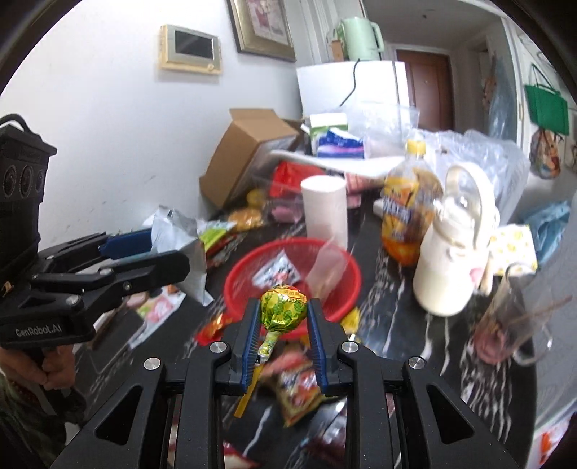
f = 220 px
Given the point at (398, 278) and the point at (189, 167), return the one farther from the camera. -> the point at (189, 167)
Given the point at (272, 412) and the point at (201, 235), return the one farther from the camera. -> the point at (201, 235)
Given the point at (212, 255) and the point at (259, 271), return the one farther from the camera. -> the point at (212, 255)
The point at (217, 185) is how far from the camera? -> 545 mm
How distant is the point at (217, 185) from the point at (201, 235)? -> 158 mm
